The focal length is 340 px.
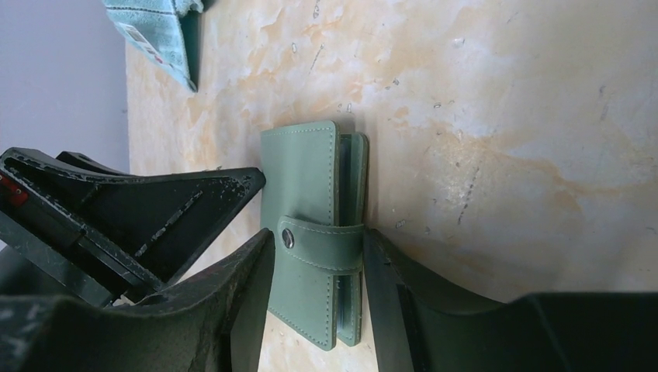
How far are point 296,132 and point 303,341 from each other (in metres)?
0.127

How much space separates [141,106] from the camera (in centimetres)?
48.3

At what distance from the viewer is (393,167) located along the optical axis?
140 mm

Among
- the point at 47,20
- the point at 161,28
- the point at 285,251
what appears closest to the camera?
the point at 285,251

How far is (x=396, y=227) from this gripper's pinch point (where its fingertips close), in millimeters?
33

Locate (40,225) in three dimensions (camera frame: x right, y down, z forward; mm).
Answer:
(-140, 18, 161)

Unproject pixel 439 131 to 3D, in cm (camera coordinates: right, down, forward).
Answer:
(4.1, -2.1, 12.3)

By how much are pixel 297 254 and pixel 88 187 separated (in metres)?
0.113

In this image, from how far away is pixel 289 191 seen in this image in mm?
174

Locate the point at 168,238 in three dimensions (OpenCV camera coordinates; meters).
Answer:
(-0.088, 0.028, 0.183)

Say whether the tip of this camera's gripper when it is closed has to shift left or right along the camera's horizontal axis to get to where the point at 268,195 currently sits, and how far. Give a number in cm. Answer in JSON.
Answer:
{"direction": "left", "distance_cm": 3.1}

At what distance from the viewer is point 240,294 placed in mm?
88

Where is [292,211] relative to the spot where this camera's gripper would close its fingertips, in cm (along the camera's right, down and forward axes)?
(-1.5, -0.8, 2.3)

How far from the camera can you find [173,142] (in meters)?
0.374

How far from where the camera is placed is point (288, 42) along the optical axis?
0.627 feet

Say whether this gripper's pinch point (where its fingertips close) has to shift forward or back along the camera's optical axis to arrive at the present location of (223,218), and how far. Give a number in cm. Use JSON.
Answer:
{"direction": "forward", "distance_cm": 4.3}

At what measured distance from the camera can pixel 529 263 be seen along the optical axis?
0.103m

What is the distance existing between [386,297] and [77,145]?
0.653 m

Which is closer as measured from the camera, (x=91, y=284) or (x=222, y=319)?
(x=222, y=319)

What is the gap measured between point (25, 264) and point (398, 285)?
7.20 inches

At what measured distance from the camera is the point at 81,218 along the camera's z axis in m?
0.163

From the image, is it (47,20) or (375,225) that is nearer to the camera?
(375,225)

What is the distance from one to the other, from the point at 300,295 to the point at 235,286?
0.281 feet

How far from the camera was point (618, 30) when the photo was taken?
83mm

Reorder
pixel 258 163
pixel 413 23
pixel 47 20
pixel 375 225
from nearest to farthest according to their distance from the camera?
1. pixel 413 23
2. pixel 375 225
3. pixel 258 163
4. pixel 47 20

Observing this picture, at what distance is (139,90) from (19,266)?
394 millimetres

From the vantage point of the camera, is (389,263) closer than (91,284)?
Yes
